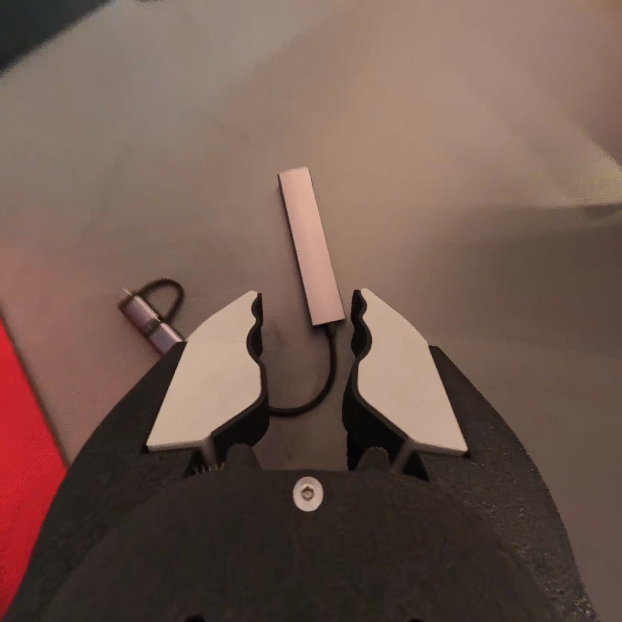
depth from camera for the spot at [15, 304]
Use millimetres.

184 millimetres

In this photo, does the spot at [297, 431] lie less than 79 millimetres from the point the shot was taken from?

no

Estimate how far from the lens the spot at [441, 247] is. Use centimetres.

16.2 centimetres

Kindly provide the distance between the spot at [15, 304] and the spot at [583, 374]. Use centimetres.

36.3 centimetres

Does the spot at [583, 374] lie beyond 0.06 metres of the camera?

yes

